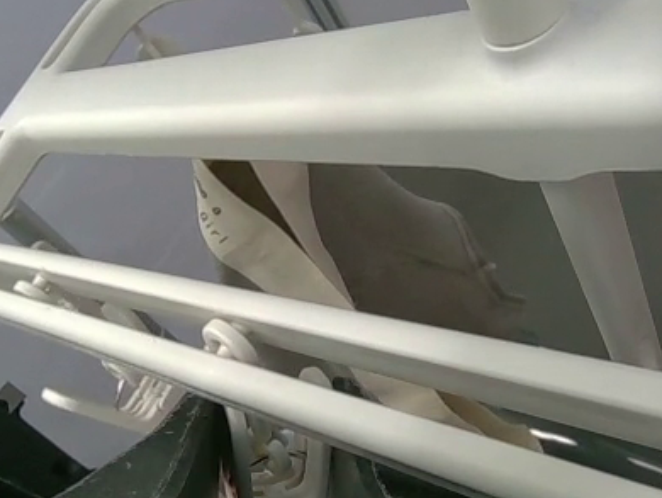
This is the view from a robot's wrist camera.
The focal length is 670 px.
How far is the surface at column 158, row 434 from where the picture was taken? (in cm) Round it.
10 centimetres

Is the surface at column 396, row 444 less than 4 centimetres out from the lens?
No

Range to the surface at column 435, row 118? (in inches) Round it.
4 inches

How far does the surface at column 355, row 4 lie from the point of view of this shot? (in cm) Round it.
95 centimetres

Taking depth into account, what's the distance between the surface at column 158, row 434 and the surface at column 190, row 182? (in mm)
812 millimetres

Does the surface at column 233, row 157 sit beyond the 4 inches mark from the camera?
Yes

